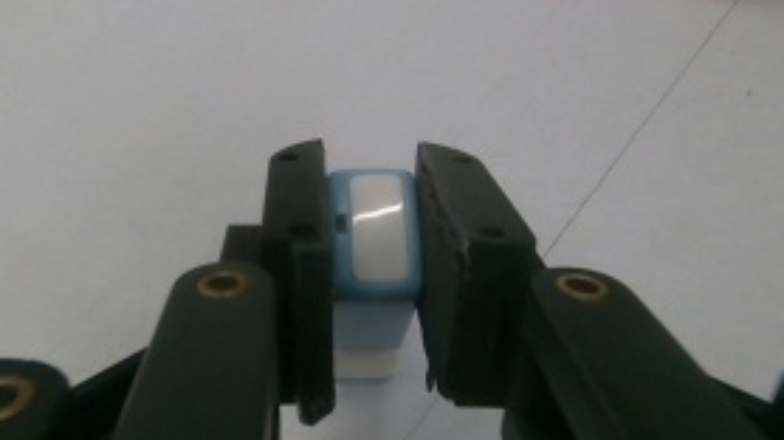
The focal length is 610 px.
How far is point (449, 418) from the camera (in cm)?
14.6
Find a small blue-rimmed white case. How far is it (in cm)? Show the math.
Position in the image: (379, 258)
Endpoints: (372, 169), (381, 349)
Size in pixels = √((381 − 372)² + (349 − 169)²) = 180 px
Physical size ≈ 3.4 cm
Distance from the camera = focal length × physical size ÷ size in pixels = 610 × 3.4 ÷ 180 = 11.5 cm
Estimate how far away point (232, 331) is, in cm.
7.1
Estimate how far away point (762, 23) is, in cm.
18.2
